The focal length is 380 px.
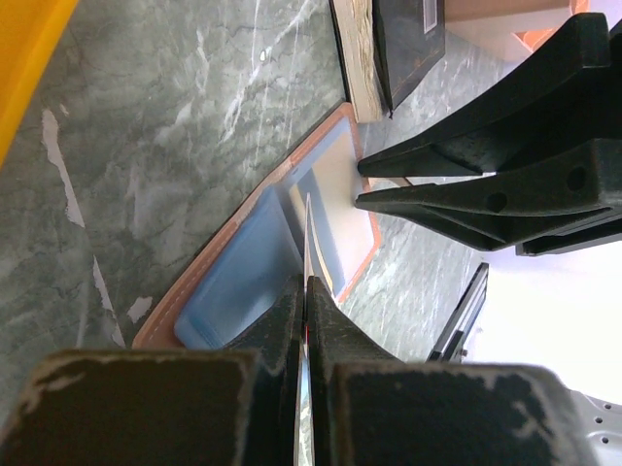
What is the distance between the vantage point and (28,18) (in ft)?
0.202

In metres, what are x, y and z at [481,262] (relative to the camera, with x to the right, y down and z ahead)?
(0.293, 0.047, 0.648)

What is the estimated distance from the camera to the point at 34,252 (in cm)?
9.7

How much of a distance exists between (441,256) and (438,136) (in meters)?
0.276

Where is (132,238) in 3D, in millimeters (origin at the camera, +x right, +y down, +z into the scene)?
(-55, 1, 118)

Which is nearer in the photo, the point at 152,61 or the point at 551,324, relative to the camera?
the point at 152,61

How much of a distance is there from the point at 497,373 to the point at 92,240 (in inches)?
4.31

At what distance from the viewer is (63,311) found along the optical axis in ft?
0.345

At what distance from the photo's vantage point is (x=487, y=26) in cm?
30.4

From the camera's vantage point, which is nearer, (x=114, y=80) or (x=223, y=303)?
(x=114, y=80)

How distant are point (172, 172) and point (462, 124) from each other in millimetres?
124

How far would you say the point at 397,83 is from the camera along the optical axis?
0.217 meters

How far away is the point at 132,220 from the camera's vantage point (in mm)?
117

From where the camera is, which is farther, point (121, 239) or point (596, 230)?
point (596, 230)

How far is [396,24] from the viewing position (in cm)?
20.4

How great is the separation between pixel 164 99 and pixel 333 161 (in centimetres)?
10.1

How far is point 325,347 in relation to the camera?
82 millimetres
